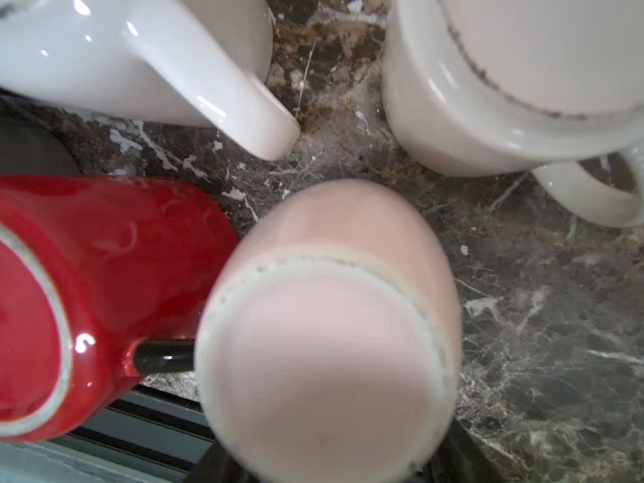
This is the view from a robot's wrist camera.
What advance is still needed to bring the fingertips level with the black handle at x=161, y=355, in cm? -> Around 0.7 cm to go.
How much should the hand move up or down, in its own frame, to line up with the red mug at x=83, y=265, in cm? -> It's 4.6 cm up.
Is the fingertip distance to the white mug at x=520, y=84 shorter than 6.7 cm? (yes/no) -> no
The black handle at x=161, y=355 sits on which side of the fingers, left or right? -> Confirmed: left.
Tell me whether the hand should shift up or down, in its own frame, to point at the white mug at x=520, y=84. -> Move the gripper up.
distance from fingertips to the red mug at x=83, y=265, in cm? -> 8.9 cm away.
